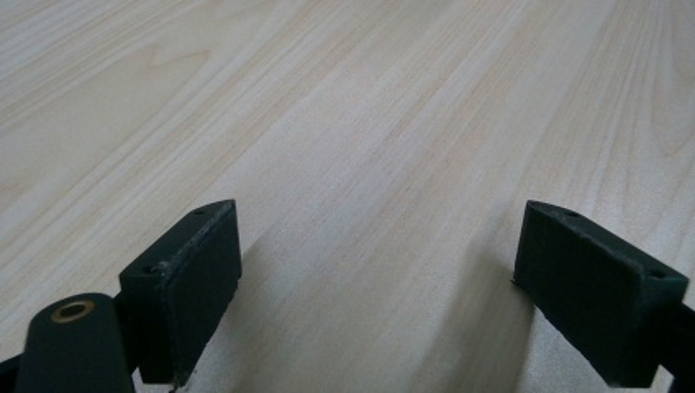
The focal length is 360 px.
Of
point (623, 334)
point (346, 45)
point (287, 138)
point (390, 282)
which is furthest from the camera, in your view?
point (346, 45)

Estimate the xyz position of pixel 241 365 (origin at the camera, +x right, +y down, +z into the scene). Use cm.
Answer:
(-2.8, 4.5, 9.3)

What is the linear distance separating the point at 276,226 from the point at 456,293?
0.189 ft

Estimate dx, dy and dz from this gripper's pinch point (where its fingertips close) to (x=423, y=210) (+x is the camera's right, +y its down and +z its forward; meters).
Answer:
(0.015, -0.003, 0.001)

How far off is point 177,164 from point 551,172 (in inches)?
5.05

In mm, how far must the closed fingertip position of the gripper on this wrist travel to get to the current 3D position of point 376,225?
2

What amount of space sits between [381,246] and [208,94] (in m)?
0.089

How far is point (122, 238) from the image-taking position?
11.0 centimetres

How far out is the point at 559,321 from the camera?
0.257ft

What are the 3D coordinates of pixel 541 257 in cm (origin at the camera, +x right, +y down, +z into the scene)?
(4.5, 1.4, 8.3)

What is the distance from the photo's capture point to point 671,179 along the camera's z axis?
0.120m

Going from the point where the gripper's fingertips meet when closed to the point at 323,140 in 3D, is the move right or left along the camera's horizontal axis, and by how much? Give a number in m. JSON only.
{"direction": "left", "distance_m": 0.018}

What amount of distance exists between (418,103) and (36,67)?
155 millimetres

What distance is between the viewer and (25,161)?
12.3 cm

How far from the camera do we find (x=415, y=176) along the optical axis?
12.0 cm

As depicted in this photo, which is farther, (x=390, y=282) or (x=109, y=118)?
(x=109, y=118)

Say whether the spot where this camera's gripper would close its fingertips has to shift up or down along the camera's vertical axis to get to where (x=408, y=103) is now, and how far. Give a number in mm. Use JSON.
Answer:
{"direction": "up", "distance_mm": 43}

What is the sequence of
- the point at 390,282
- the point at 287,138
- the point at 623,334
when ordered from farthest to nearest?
the point at 287,138
the point at 390,282
the point at 623,334

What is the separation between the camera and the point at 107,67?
0.144 meters

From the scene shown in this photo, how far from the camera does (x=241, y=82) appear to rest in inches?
5.51

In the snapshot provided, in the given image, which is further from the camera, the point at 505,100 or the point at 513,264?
the point at 505,100

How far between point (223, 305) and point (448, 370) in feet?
0.196

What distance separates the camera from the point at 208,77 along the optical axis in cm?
14.1

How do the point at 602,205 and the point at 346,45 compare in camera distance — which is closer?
the point at 602,205

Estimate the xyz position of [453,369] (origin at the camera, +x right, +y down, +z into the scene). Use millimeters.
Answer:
(28, 45, 93)

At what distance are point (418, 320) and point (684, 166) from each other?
10.9cm

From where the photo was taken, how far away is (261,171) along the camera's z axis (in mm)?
121
